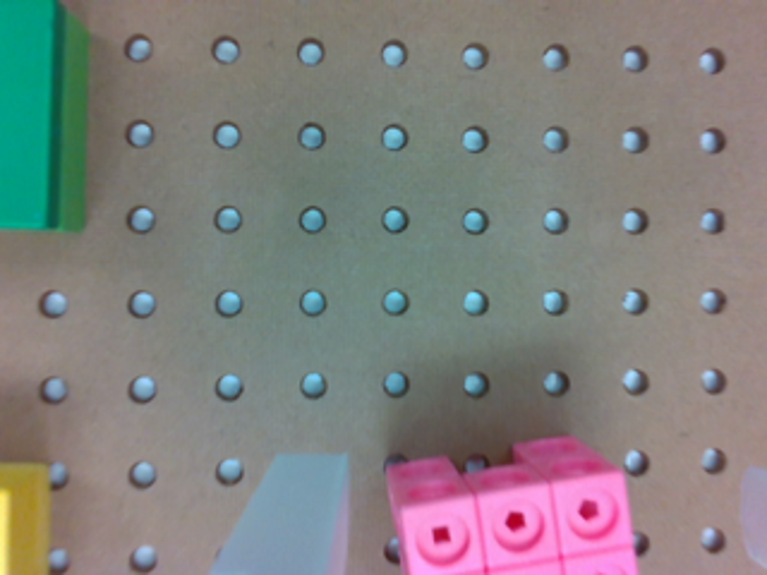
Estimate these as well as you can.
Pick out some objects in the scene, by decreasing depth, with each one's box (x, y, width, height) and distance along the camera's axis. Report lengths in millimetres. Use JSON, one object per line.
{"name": "pink toy block", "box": [513, 436, 84, 29], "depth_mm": 221}
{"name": "yellow block", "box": [0, 465, 50, 110], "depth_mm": 201}
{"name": "pink toy block", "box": [537, 453, 96, 105], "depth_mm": 191}
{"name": "pink toy block", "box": [463, 465, 95, 105], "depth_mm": 190}
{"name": "green block", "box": [0, 0, 89, 230], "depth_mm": 189}
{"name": "pink toy block", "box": [388, 470, 96, 105], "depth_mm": 188}

